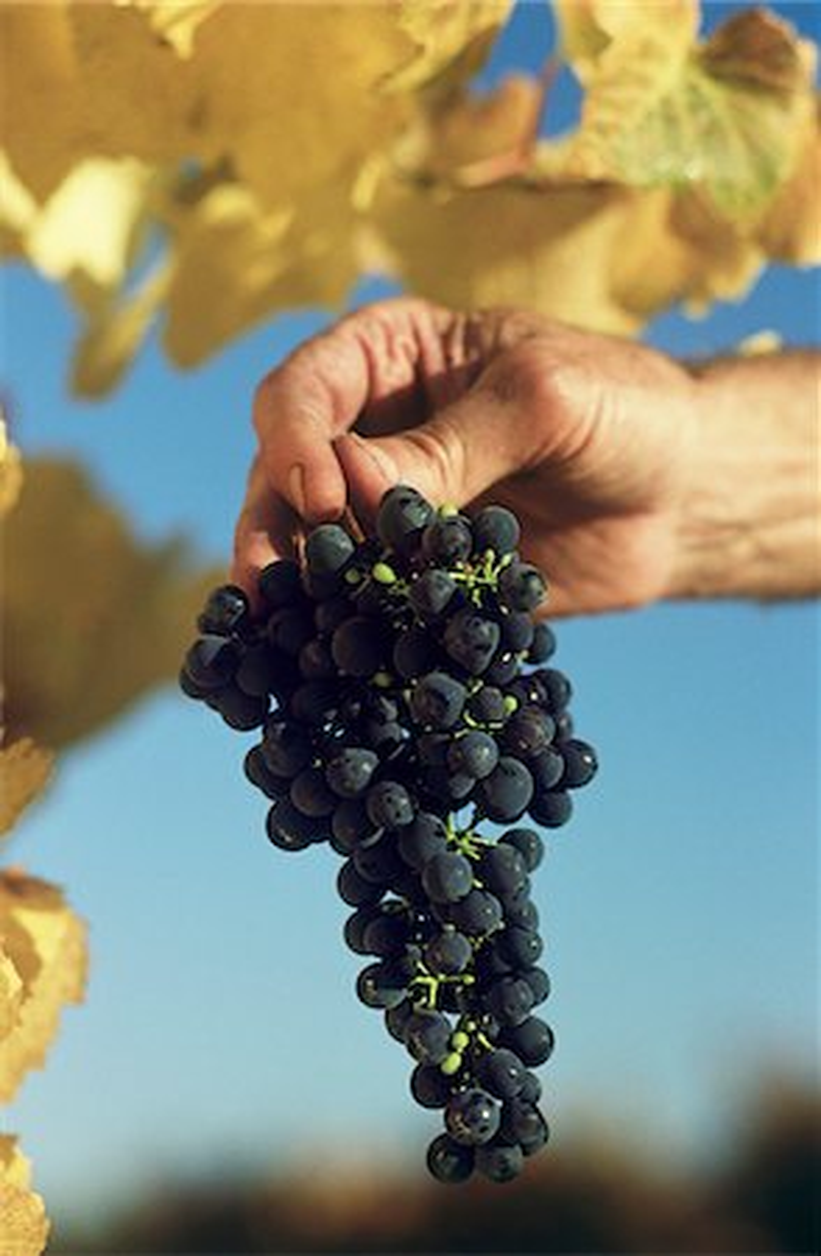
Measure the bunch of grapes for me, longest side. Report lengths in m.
0.185 m
